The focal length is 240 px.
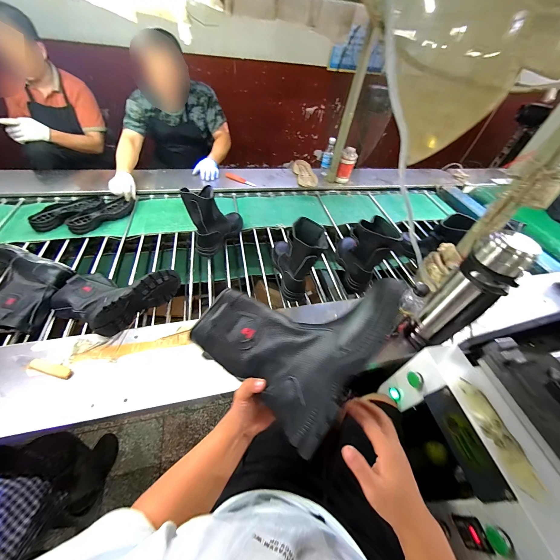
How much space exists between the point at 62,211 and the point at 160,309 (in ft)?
1.902

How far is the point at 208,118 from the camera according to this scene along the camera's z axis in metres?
1.427

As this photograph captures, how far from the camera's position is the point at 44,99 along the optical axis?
1198mm

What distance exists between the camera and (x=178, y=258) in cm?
135.1

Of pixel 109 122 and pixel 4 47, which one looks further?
pixel 109 122

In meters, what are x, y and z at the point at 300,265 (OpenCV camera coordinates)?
(0.065, -0.046, 0.777)

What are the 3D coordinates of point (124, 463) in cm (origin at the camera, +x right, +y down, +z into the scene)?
(-68.2, 80.5, 106.5)

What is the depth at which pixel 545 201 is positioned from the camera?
57.0 cm

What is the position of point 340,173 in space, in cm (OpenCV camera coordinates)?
(36.3, -64.1, 146.4)

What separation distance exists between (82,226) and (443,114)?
1.261 metres

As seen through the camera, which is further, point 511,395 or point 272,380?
point 511,395

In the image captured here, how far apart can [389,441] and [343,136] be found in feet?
4.667

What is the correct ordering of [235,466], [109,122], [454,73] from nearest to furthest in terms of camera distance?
[454,73], [235,466], [109,122]

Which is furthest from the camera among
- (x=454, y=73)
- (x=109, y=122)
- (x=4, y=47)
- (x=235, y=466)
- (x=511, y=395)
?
(x=109, y=122)

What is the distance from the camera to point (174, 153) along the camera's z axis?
5.310ft

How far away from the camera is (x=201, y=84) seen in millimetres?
1312

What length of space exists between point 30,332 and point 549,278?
2.090 metres

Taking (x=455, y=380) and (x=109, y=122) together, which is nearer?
(x=455, y=380)

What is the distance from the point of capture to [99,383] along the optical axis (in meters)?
0.628

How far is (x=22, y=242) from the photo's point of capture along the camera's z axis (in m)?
0.936

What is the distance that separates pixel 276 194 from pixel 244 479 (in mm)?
1276

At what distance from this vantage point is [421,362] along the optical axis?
2.120 ft

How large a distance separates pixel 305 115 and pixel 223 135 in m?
1.392
